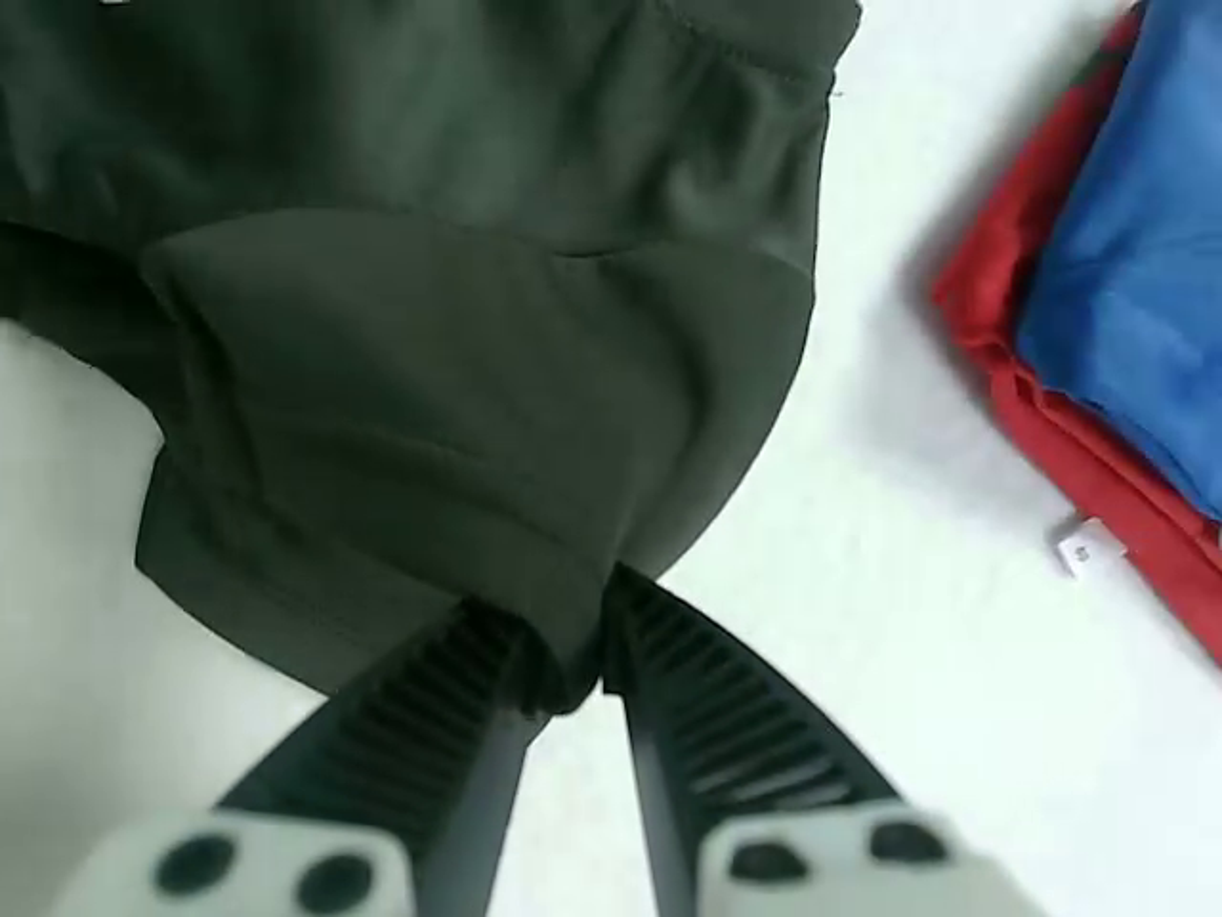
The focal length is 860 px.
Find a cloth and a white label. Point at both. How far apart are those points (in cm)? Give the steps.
Cloth: pixel (1114, 486), depth ~ 24.2 cm
White label: pixel (1089, 549), depth ~ 25.4 cm
Offset in the image plane ~ 1.9 cm
Depth offset = 25.4 - 24.2 = 1.2 cm
Total distance = sqrt(offset in the image plane**2 + depth offset**2) = sqrt(1.9**2 + 1.2**2) = 2.2 cm
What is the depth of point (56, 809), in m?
0.21
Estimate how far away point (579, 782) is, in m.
0.23
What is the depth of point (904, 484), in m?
0.25
